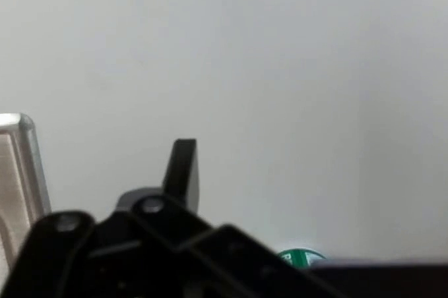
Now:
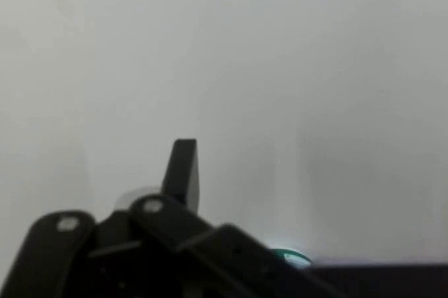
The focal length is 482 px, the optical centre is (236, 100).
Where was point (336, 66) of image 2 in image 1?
[350, 105]
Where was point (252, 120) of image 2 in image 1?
[284, 146]
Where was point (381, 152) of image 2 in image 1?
[386, 171]
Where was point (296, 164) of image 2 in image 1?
[318, 180]
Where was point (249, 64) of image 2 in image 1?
[282, 103]
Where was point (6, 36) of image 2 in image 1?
[100, 83]
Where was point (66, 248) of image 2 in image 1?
on the gripper
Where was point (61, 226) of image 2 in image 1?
on the gripper
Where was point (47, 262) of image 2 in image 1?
on the gripper
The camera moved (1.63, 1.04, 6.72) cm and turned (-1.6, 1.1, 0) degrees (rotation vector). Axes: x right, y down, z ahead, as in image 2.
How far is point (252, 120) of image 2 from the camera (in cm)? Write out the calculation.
In image 1: (284, 146)
Lens distortion: small
Without the rotation = (284, 146) rotated by (1.6, -1.1, 0) degrees = (275, 132)
Parallax in x = 275 - 252 = 23 px
Pixels from centre = 275 - 236 = 39 px
Depth = (focal length · move right - pixels from centre · move ahead) / parallax = (482 · 1.63 - 39 · 6.72) / 23 = (785.66 - 262.08) / 23 = 523.58 / 23 = 22.8 cm
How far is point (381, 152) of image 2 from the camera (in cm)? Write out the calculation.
In image 1: (386, 171)
Lens distortion: small
Without the rotation = (386, 171) rotated by (1.6, -1.1, 0) degrees = (375, 157)
Parallax in x = 375 - 381 = -6 px, too small to triangulate
Depth ≈ 24.2 cm
